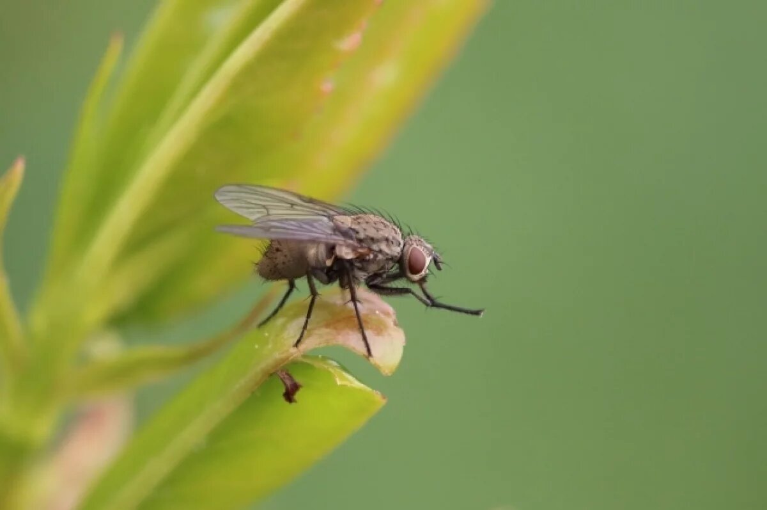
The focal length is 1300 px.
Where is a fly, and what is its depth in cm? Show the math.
Pixel: (330, 249)
Endpoints: (217, 198), (482, 311)
Span in the image = sqrt((482 - 217)^2 + (311 - 198)^2) = 288 px
Physical span ≈ 1.1 cm
Depth = focal length * physical span / span in the image = 1300 * 1.1 / 288 = 5.0 cm
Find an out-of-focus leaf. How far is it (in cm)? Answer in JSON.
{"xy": [151, 360], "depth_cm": 4.0}
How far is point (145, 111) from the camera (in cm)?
3.8
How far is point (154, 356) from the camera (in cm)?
4.0
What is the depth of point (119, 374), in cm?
4.0
